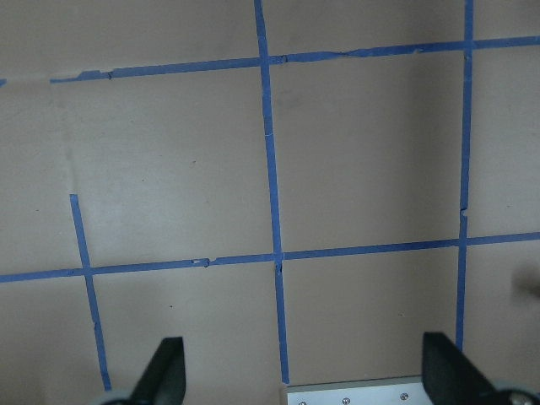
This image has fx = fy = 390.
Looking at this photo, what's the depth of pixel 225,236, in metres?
Close to 0.50 metres.
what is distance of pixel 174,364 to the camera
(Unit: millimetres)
Close to 132 millimetres.
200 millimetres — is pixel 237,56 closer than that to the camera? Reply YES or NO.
NO
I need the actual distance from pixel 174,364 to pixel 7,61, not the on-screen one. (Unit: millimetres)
Roughly 475 millimetres in a straight line.
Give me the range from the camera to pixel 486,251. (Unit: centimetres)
It's about 51 centimetres away.
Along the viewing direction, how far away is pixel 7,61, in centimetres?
Roughly 45 centimetres.
